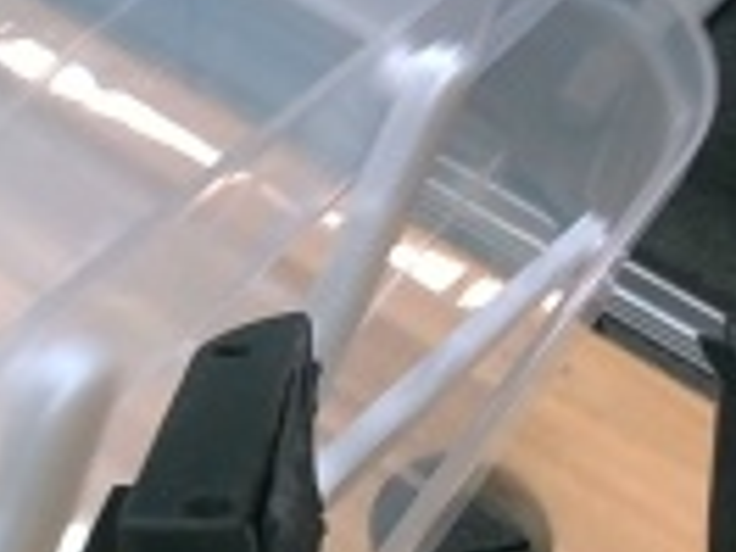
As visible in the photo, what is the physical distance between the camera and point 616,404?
355 mm

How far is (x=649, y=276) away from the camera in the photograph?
125.9 centimetres

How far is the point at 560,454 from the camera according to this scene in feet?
1.116

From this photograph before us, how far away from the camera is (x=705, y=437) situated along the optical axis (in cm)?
35.0

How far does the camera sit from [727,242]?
133.4 centimetres

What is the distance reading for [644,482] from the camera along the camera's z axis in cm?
33.7

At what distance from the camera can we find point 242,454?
7.9 cm
